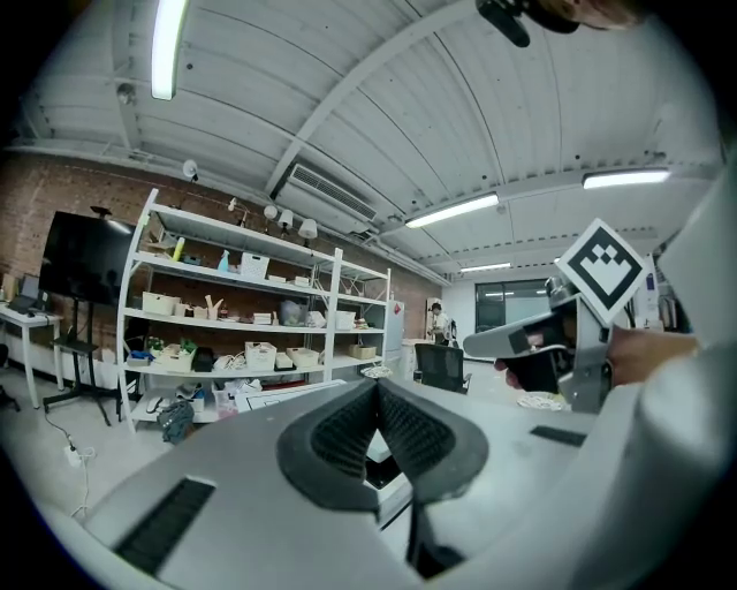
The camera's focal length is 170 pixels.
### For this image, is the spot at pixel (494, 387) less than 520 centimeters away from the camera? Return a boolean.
true

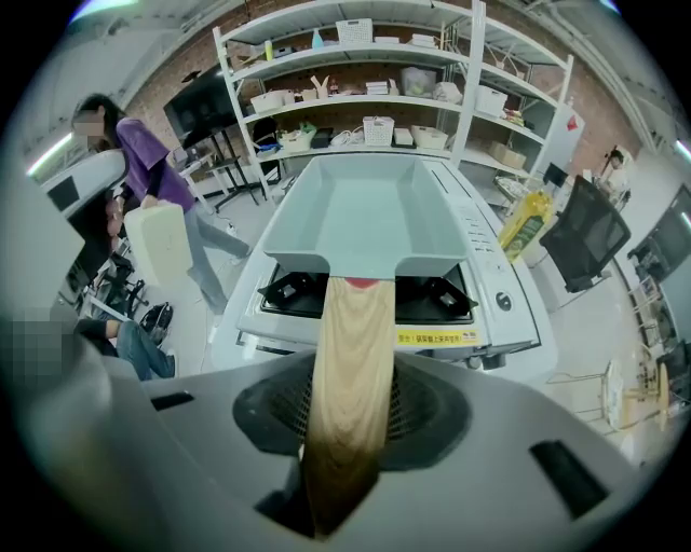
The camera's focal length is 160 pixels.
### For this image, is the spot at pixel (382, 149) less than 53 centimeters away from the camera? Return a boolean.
false

